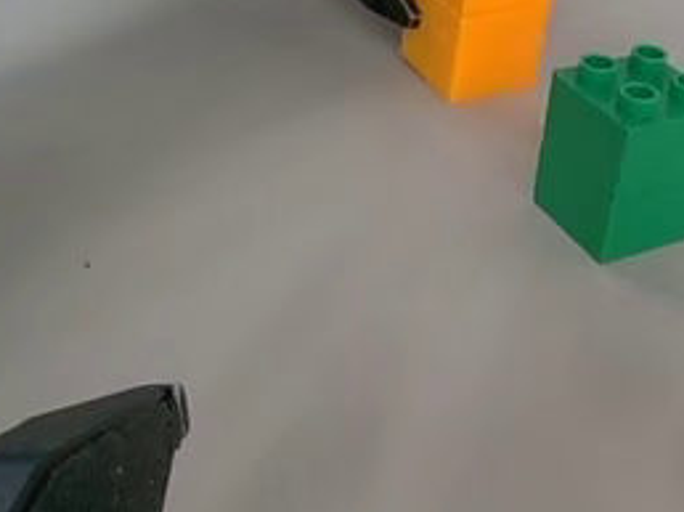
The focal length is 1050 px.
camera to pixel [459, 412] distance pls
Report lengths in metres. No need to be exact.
0.21
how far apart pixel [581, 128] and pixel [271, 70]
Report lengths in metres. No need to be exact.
0.12
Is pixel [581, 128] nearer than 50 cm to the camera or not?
yep
